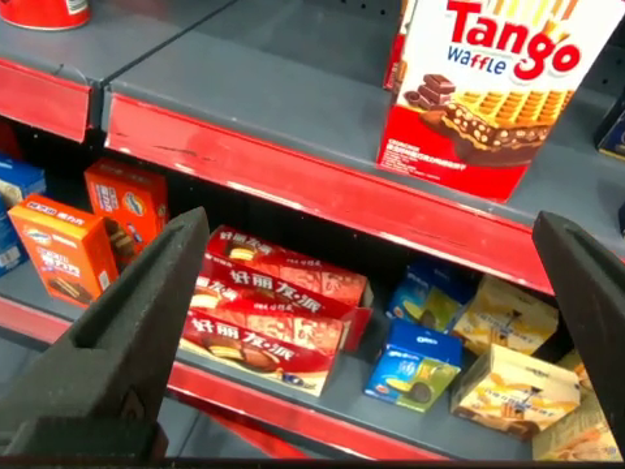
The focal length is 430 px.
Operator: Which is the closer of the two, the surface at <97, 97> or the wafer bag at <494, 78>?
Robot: wafer bag at <494, 78>
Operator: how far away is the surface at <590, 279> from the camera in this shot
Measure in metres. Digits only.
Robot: 0.091
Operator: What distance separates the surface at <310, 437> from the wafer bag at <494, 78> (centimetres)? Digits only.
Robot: 57.9
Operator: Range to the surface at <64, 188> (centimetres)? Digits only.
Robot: 71.6
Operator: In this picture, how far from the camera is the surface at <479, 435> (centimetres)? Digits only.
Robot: 63.3
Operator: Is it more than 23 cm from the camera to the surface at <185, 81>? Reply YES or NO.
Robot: YES.
